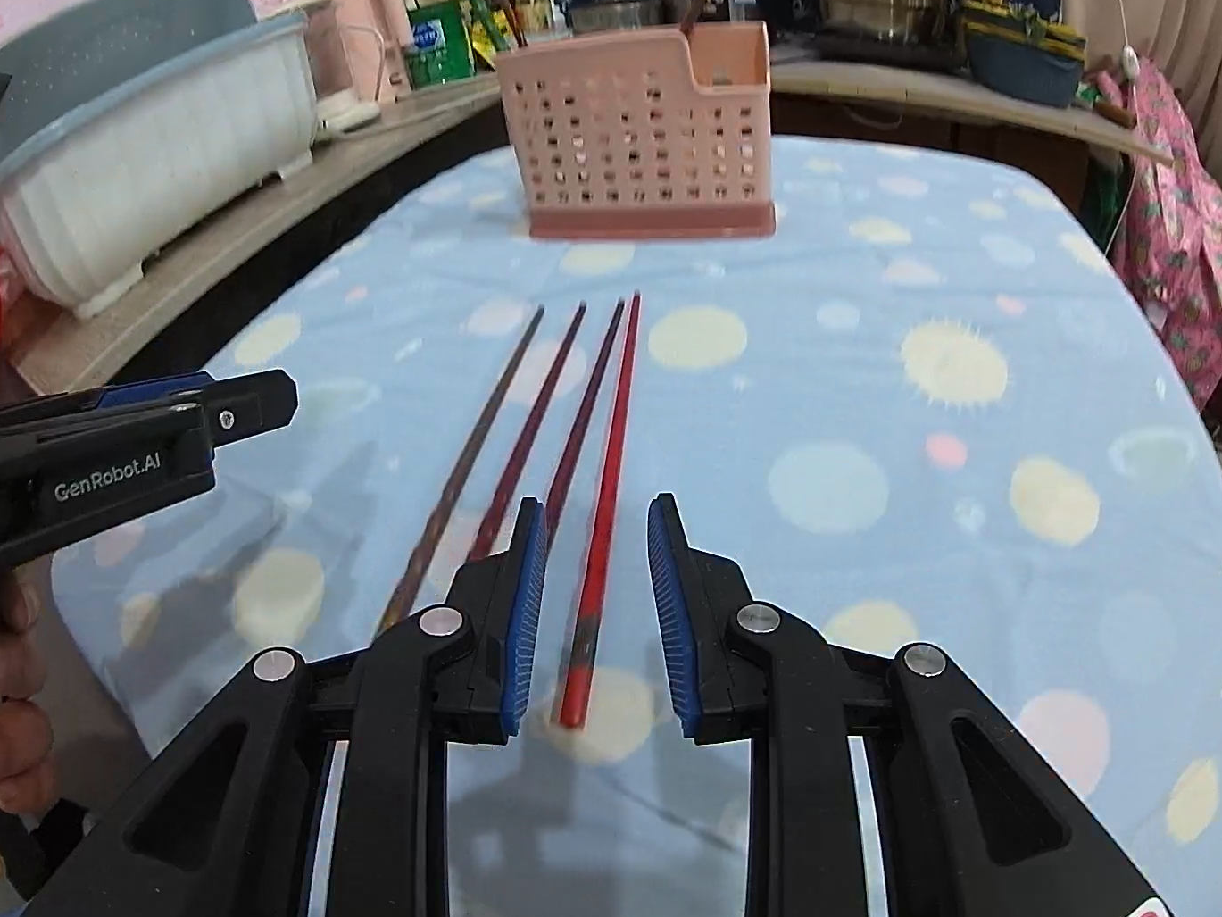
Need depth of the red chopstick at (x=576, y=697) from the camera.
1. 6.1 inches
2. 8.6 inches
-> 1. 6.1 inches
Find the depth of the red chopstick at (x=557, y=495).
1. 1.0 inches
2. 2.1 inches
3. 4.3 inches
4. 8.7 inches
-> 4. 8.7 inches
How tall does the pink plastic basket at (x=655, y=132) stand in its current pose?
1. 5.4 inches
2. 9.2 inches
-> 1. 5.4 inches
